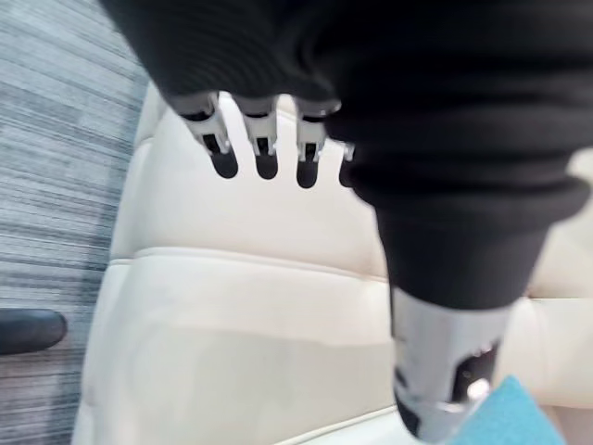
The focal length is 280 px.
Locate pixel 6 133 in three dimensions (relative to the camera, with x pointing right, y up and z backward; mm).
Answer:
(-503, 168, -465)

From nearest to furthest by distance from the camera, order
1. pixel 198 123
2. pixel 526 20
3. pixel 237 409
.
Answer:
pixel 526 20, pixel 198 123, pixel 237 409

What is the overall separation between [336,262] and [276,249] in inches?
3.81

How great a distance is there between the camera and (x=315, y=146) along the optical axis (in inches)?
6.17

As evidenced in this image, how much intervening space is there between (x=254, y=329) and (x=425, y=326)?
0.792 ft

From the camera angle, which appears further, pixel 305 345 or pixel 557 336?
pixel 557 336

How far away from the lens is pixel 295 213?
34.4cm

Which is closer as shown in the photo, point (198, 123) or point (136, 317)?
point (198, 123)

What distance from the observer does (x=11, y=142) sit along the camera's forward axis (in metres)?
0.469

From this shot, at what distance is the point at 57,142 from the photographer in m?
0.513

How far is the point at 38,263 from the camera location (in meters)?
0.462

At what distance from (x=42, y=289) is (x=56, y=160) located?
231 millimetres

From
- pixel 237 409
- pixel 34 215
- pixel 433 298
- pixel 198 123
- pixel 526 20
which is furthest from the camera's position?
pixel 34 215

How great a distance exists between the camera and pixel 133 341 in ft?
0.821

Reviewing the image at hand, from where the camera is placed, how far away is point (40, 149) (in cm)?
49.4

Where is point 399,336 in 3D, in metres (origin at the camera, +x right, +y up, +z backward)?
(0.027, -0.030, -0.078)

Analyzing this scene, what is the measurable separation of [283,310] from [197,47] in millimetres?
277

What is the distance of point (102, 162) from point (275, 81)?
0.624 m

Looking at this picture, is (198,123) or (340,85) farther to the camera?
(198,123)

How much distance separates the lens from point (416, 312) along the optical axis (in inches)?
2.64

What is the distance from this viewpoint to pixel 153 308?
0.260 metres

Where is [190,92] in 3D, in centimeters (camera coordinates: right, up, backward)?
(-3.3, 4.1, -8.2)

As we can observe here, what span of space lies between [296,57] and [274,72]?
10 mm
